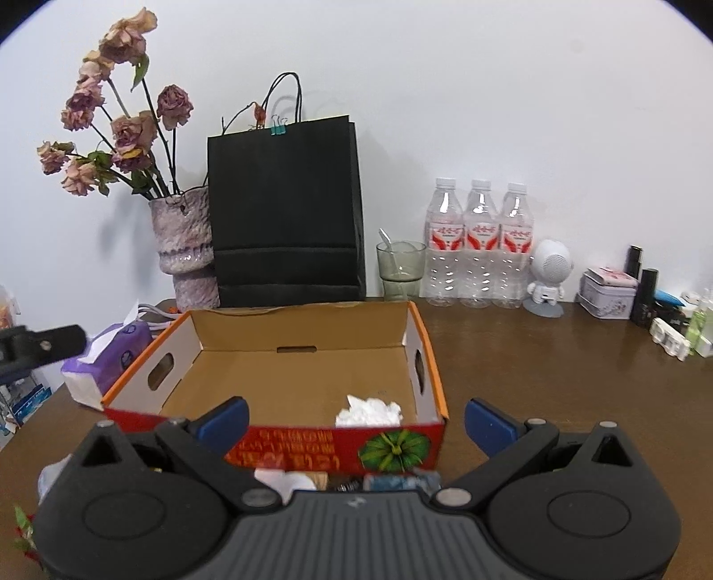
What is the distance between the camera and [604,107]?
1.306ft

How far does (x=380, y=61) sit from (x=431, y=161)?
0.676 ft

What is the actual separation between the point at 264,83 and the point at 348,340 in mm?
491

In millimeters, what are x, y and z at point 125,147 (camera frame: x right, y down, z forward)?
(-354, -264, 359)

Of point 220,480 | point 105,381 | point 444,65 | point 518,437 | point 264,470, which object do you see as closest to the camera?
point 220,480

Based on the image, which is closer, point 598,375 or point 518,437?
point 518,437

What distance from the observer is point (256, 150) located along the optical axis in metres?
0.455

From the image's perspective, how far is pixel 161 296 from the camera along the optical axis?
0.724 metres

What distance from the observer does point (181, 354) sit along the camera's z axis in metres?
0.413

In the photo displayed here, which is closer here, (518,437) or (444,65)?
(518,437)

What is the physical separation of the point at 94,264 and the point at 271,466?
0.858 meters

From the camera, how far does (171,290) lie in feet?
2.335

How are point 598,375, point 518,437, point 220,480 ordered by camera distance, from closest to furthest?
1. point 220,480
2. point 518,437
3. point 598,375

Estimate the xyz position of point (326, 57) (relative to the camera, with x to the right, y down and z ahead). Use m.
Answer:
(-0.057, -0.466, 0.447)

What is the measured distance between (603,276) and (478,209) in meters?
0.279

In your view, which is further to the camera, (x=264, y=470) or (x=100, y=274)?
(x=100, y=274)

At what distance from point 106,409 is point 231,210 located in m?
0.365

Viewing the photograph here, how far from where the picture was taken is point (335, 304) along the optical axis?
44.0 cm

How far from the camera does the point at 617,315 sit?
50.5cm

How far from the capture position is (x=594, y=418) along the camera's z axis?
0.303m

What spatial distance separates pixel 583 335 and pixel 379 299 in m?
0.380

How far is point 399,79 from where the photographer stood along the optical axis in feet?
1.491

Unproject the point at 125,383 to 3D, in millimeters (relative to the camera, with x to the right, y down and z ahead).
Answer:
(-252, 67, 290)
